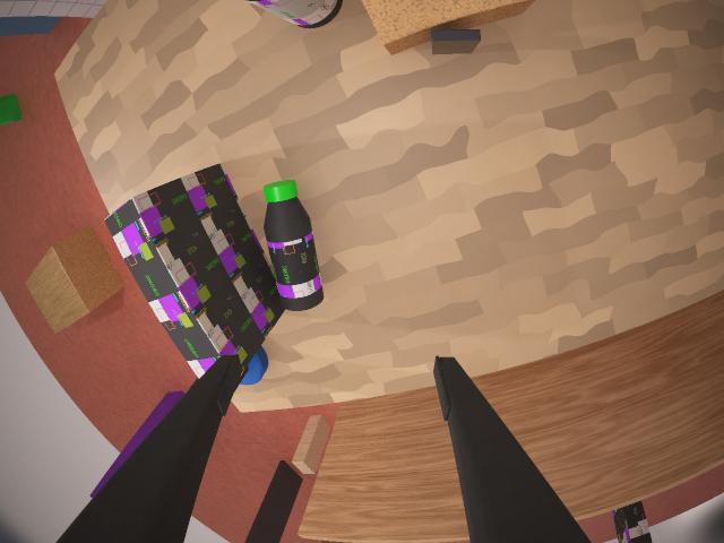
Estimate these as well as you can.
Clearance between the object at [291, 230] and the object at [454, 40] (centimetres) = 16.1
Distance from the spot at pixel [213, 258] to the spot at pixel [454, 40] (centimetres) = 25.5
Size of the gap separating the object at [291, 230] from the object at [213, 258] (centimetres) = 0.9
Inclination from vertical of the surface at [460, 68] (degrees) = 90
